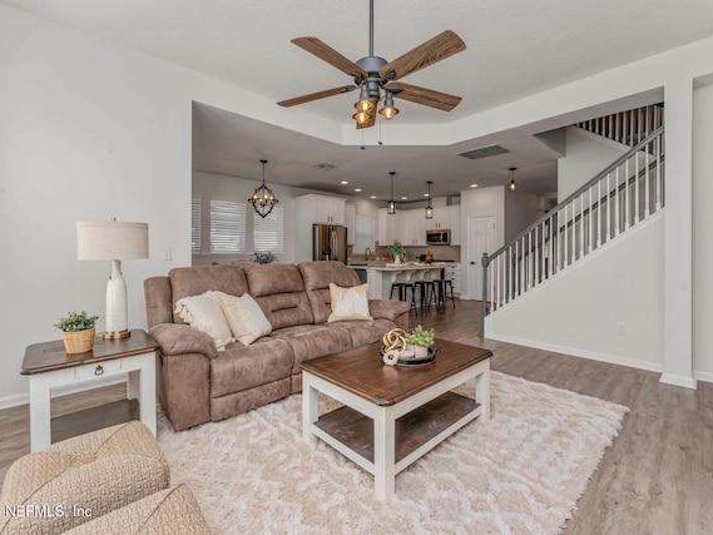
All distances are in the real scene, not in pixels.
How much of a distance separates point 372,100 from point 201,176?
559 cm

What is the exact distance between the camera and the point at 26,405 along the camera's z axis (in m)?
2.73

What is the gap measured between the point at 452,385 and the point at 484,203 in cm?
697

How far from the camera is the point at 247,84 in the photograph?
12.4ft

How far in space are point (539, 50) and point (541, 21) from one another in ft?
1.43

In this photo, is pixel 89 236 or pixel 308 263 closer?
pixel 89 236

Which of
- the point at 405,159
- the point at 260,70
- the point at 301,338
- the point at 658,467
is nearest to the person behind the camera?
the point at 658,467

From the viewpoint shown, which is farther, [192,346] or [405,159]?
[405,159]

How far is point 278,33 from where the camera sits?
2887 mm

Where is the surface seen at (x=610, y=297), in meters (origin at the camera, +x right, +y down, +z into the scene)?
(2.77, 0.33, 3.82)

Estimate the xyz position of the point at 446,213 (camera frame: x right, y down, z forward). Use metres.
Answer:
(2.42, -1.45, 9.40)

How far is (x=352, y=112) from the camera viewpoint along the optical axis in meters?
4.50

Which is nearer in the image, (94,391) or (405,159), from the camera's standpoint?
(94,391)

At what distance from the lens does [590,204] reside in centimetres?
404

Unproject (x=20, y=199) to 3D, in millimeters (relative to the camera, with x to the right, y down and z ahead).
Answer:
(-2584, -520, 2683)

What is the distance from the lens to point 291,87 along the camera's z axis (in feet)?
12.5

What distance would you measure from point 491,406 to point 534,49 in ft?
10.1

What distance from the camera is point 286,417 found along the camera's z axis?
2.46m

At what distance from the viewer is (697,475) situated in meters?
1.87

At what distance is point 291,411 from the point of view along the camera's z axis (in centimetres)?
256

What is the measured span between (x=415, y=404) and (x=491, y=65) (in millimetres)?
3254

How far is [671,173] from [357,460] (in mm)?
3702

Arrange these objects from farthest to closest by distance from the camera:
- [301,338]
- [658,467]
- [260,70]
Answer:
[260,70] → [301,338] → [658,467]
